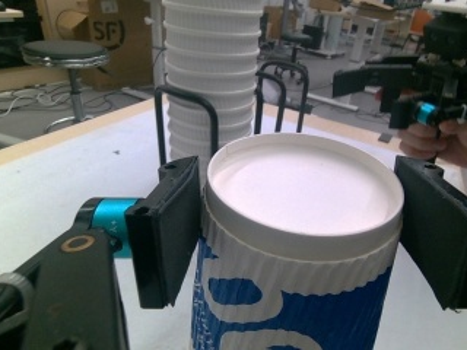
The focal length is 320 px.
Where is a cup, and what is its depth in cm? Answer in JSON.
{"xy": [302, 241], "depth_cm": 7.2}
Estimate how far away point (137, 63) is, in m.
2.49
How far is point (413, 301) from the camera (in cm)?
26.4
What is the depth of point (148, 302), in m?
0.08
